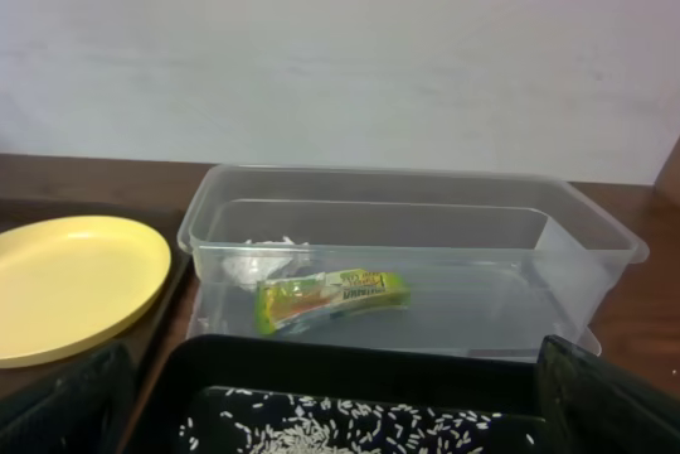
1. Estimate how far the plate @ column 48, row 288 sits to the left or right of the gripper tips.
Measured sideways from the fingers, the position of the plate is 24.1 centimetres to the left.
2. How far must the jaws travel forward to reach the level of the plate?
To be level with the plate, the gripper must still advance 22.2 centimetres.
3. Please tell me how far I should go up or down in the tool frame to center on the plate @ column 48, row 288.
The TCP, moving up or down in the end effector's frame to center on the plate @ column 48, row 288, needs to go 12.4 centimetres down.
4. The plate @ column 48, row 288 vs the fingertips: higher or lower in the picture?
In the picture, the plate @ column 48, row 288 appears higher than the fingertips.
